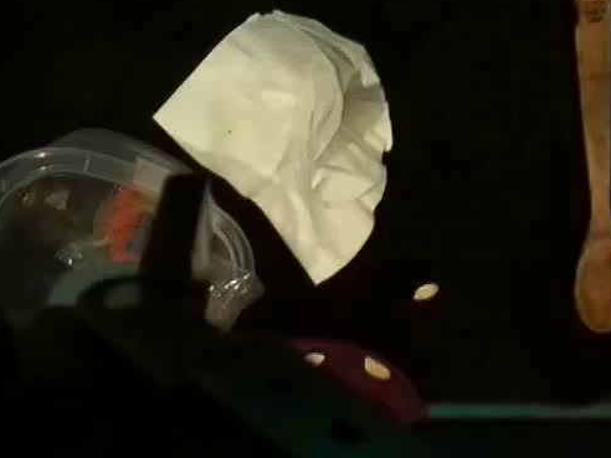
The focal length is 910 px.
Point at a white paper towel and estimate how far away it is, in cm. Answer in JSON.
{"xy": [275, 114], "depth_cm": 57.2}
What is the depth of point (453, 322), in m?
0.674
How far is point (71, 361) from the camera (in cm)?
11.2
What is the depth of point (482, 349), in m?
0.688
